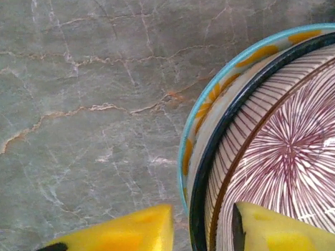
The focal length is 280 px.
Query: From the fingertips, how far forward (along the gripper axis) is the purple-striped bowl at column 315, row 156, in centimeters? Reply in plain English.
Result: The forward offset of the purple-striped bowl at column 315, row 156 from the gripper's fingertips along the tool axis is 5.0 cm.
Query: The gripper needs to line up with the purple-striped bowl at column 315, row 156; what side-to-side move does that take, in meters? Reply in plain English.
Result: For the fingers to line up with the purple-striped bowl at column 315, row 156, the hand should shift 0.058 m to the right.
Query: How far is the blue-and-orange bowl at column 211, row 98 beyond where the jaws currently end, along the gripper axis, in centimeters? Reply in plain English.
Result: Looking down the gripper's axis, the fingertips are behind the blue-and-orange bowl at column 211, row 98 by 3.2 cm.
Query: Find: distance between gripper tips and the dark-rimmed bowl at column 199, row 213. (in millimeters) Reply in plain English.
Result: Measured at the fingertips, my distance to the dark-rimmed bowl at column 199, row 213 is 3 mm.
